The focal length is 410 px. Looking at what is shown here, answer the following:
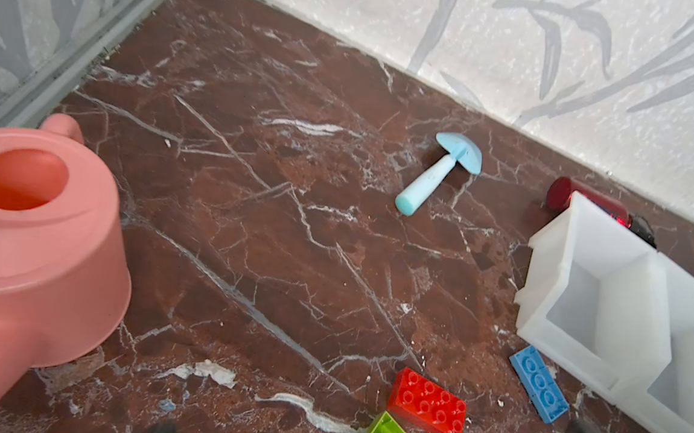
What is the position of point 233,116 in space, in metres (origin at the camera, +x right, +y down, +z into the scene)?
(-0.124, -0.103, 0.457)

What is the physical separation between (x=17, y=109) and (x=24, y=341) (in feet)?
0.98

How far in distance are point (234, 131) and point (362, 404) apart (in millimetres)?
288

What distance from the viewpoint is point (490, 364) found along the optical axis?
407 millimetres

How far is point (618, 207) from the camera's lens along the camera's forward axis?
0.55 meters

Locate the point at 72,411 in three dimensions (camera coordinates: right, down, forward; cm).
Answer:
(-18.1, 12.1, 27.9)

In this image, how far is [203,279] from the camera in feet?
1.16

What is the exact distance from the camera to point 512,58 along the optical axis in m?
0.61

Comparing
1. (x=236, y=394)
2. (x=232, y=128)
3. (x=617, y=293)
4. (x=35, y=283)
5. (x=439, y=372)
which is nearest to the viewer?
(x=35, y=283)

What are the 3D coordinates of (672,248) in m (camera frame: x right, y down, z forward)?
(0.529, 0.048, 0.631)

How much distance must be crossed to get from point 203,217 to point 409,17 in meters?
0.42

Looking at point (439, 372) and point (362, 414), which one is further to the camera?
point (439, 372)

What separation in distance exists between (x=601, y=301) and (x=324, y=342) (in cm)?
36.6

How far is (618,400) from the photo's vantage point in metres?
0.40

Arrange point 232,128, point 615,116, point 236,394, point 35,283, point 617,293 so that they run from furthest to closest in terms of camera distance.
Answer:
1. point 615,116
2. point 617,293
3. point 232,128
4. point 236,394
5. point 35,283

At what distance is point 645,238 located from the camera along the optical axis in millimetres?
567

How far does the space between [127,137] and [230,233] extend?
0.13 metres

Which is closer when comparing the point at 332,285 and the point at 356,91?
the point at 332,285

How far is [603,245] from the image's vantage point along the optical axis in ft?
1.61

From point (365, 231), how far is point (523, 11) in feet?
1.27

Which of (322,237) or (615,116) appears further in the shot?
(615,116)

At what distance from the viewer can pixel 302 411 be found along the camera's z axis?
0.33m

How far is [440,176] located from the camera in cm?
48.5
